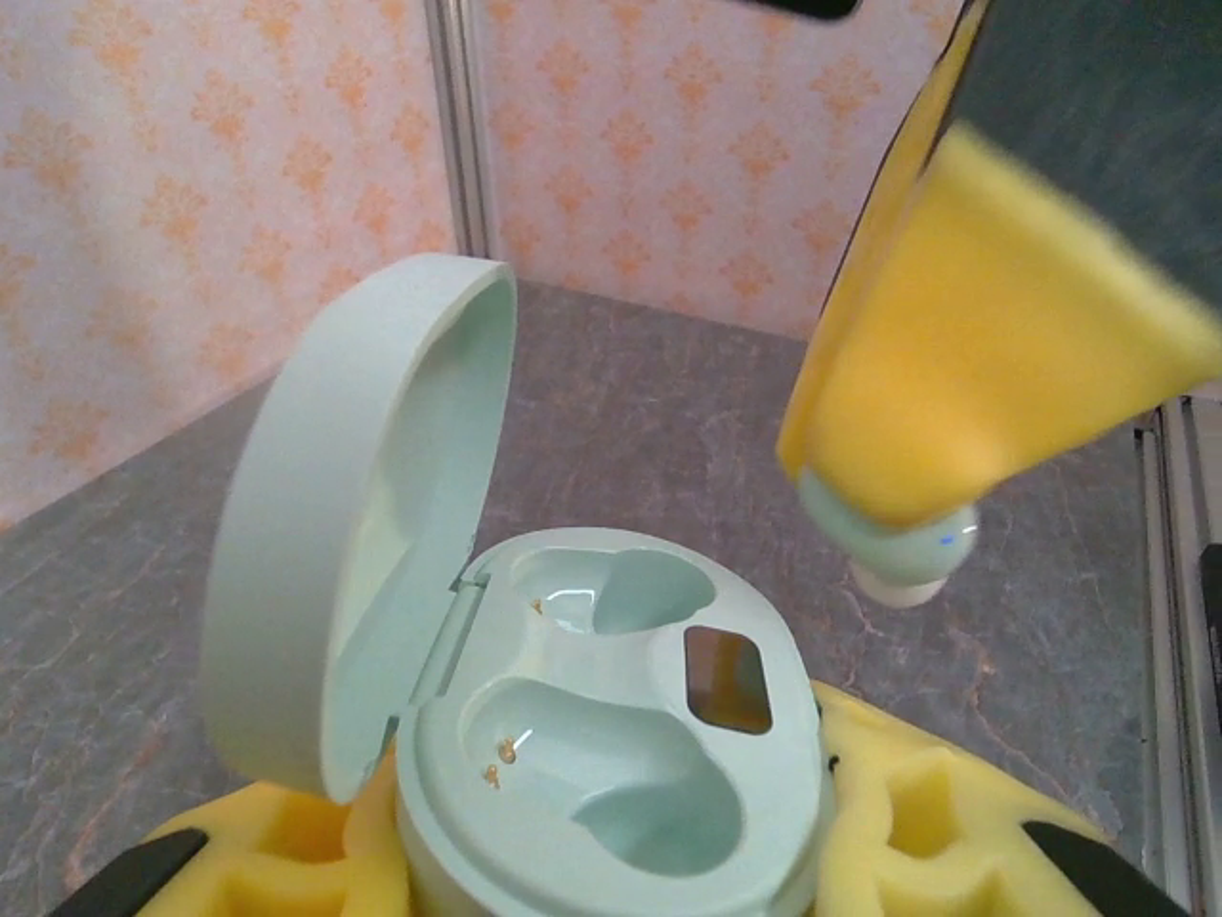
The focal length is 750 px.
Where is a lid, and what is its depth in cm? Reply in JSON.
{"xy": [358, 491], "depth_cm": 5.9}
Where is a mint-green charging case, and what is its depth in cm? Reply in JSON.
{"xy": [566, 782], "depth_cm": 7.6}
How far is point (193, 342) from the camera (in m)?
0.641
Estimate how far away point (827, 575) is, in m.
0.480
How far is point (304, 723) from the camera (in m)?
0.062
